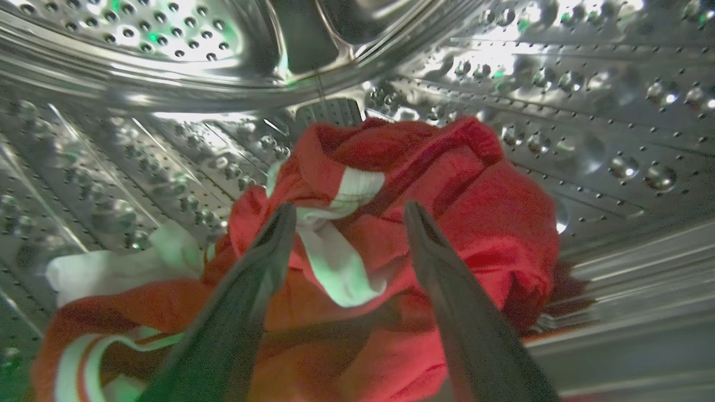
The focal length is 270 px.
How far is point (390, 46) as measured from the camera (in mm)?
302

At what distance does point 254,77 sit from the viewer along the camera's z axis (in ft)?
1.007

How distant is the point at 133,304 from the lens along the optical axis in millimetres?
124

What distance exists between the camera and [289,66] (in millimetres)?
309

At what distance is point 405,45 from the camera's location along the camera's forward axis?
0.974 feet

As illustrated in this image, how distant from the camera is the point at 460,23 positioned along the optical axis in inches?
10.67

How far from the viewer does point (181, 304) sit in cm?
13.2
